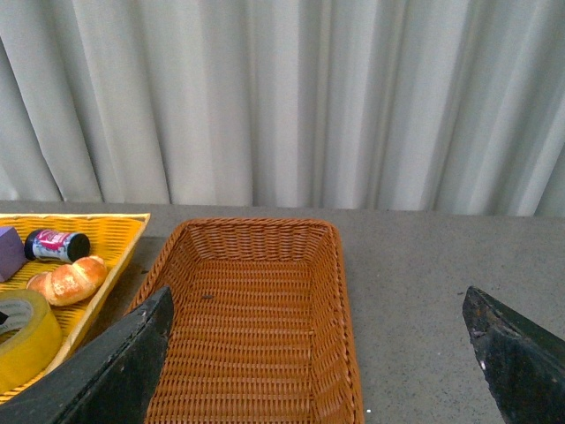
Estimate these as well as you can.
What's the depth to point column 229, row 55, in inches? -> 22.7 in.
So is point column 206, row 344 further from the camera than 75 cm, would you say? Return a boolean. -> False
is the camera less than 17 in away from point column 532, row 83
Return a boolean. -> False
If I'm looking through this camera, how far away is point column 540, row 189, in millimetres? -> 667 mm.
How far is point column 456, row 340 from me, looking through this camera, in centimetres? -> 42.9 cm.
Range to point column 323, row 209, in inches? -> 28.4 in.
